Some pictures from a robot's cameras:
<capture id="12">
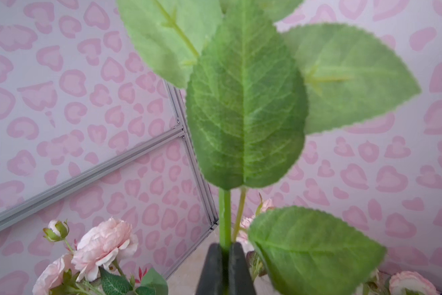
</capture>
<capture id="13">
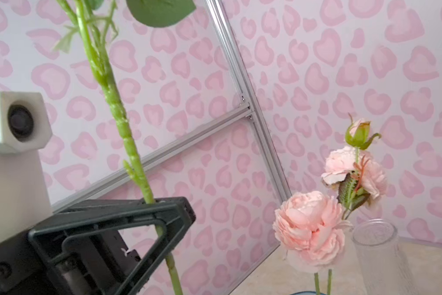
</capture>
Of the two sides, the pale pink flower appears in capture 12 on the left.
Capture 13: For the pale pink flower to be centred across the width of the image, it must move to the left.
